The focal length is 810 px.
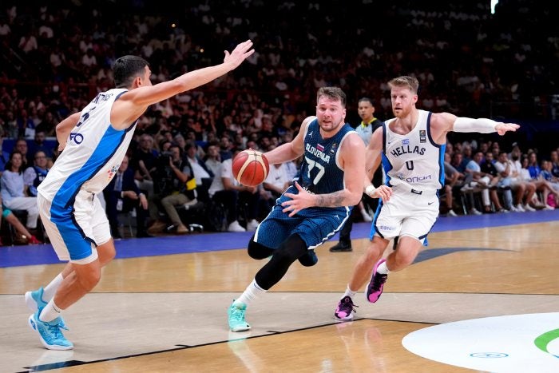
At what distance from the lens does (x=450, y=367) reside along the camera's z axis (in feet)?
14.4

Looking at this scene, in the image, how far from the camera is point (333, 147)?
230 inches

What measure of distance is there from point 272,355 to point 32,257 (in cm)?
598

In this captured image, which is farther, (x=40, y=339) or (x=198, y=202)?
(x=198, y=202)

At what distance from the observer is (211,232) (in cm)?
1328

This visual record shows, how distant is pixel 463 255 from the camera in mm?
9938

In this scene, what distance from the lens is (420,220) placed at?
624 cm

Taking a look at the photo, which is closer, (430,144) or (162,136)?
(430,144)

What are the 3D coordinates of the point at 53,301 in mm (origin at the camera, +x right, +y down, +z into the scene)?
(-1422, 725, 5117)

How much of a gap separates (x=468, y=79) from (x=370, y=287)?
1947 centimetres

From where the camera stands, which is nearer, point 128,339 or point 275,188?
point 128,339

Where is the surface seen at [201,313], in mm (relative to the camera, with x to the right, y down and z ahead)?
(-595, 970, 6203)

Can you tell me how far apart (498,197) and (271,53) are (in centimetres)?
690

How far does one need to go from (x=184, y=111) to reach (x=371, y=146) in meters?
10.2

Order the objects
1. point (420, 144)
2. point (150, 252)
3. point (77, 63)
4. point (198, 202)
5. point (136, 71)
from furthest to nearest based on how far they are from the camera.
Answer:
point (77, 63) > point (198, 202) > point (150, 252) > point (420, 144) > point (136, 71)

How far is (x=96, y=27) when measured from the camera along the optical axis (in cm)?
1831

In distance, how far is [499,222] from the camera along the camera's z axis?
15.2m

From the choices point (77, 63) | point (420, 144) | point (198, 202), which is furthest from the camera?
point (77, 63)

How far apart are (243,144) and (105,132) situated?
1017cm

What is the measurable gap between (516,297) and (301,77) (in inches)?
590

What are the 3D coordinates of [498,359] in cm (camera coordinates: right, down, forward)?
(122, 96, 450)

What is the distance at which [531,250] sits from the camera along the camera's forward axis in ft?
34.2

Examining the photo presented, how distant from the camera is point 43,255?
33.1 ft
